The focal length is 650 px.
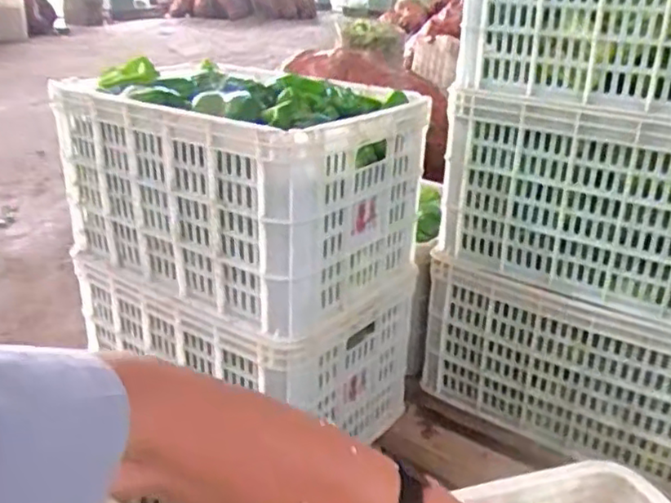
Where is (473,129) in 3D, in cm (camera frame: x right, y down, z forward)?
(21.4, -19.0, 100.4)

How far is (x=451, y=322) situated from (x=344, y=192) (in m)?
0.40

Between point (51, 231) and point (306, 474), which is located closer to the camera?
point (306, 474)

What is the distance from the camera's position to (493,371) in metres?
1.13

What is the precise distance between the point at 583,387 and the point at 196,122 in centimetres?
72.2

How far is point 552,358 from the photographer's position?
41.35 inches

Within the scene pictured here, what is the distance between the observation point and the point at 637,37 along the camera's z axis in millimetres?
822

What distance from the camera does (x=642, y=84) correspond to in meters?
0.84

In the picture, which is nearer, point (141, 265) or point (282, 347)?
point (282, 347)

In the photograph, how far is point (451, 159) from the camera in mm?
1071

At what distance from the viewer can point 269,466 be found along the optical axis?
0.39 m

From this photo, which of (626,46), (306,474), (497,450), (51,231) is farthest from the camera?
(51,231)

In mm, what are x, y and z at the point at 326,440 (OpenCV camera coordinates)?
(-6, 123, 420)

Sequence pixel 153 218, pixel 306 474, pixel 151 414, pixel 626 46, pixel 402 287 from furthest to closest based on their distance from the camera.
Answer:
pixel 402 287
pixel 153 218
pixel 626 46
pixel 306 474
pixel 151 414

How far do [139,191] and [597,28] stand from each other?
0.67m

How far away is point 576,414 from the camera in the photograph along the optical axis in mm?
1062

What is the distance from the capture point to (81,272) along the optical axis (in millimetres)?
1102

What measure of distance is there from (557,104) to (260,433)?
2.334 feet

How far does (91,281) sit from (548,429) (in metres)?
0.82

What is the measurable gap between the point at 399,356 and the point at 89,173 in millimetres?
590

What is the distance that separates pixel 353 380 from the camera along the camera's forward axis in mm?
1021

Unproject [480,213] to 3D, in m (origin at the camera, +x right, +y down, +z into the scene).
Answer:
(0.236, -0.062, 1.053)

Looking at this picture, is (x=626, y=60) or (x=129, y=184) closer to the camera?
(x=626, y=60)
